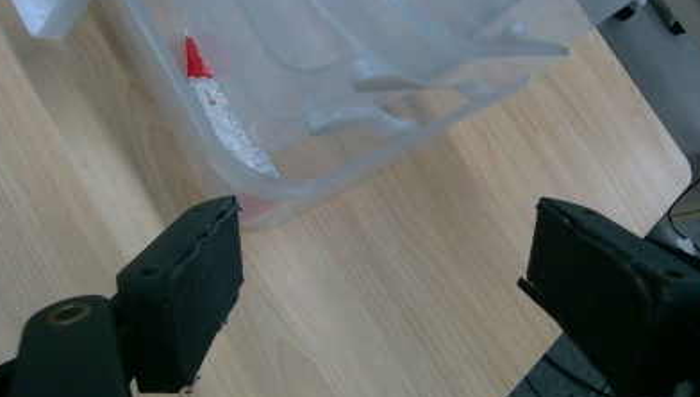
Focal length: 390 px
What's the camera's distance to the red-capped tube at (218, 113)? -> around 9.1 inches
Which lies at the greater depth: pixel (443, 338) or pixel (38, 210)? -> pixel (443, 338)
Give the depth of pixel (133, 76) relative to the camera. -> around 9.2 inches
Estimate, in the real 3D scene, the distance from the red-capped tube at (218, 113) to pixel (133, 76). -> around 2.3 inches
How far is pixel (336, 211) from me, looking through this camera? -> around 10.2 inches
